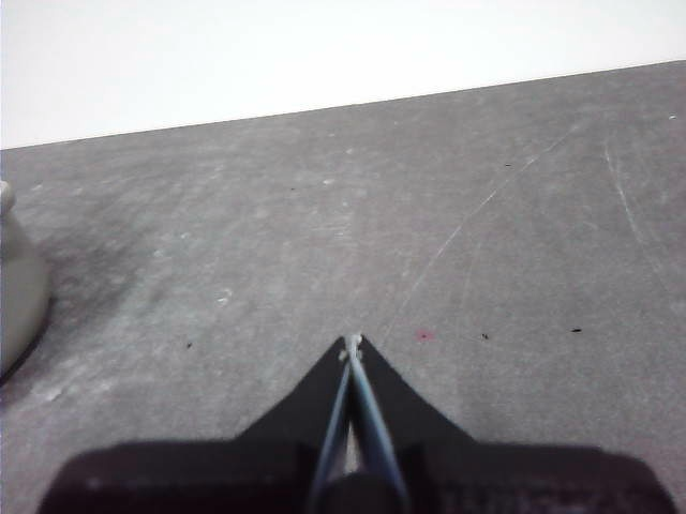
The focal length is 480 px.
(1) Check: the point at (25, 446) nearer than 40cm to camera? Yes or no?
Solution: yes
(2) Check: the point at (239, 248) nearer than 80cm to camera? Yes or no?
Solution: yes
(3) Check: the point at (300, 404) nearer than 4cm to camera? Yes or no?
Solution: no
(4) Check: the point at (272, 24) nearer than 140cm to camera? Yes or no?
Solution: yes
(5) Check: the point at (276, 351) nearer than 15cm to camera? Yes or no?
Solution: no
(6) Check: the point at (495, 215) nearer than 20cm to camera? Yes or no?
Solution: no
